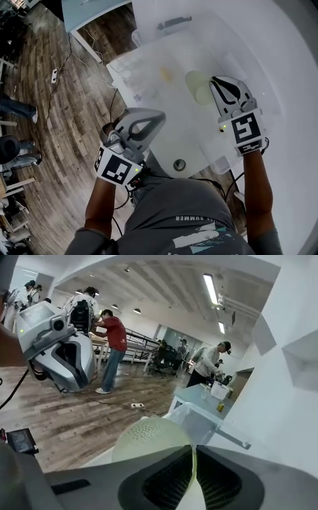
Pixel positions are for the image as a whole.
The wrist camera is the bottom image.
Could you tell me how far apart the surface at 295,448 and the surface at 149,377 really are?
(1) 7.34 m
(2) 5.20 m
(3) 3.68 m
(3) 3.68 m
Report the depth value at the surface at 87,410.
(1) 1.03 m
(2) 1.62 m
(2) 1.62 m
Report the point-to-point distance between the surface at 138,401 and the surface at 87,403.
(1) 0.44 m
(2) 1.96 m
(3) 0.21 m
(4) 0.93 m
(4) 0.93 m
